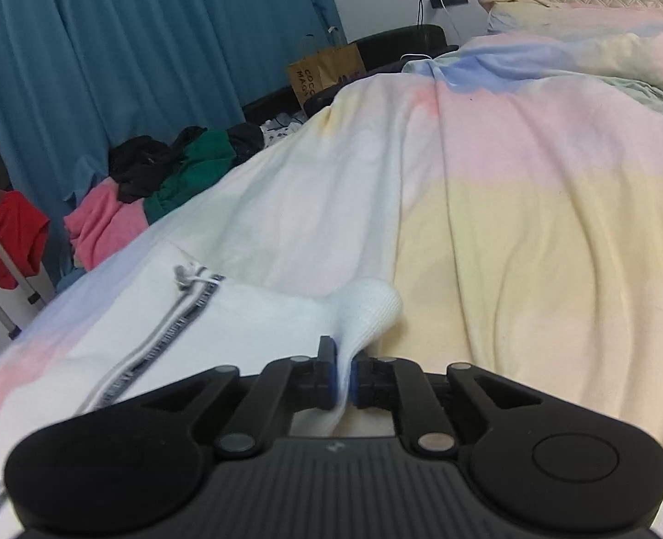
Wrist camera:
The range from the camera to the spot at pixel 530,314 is 15 cm.
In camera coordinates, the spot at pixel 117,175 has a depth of 103 cm.
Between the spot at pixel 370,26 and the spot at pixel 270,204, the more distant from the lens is the spot at pixel 370,26.
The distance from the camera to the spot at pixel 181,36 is 105 cm.
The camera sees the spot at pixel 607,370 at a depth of 11 cm.
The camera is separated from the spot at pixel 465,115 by 31 cm.
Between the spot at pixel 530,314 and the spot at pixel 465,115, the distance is 25 cm.
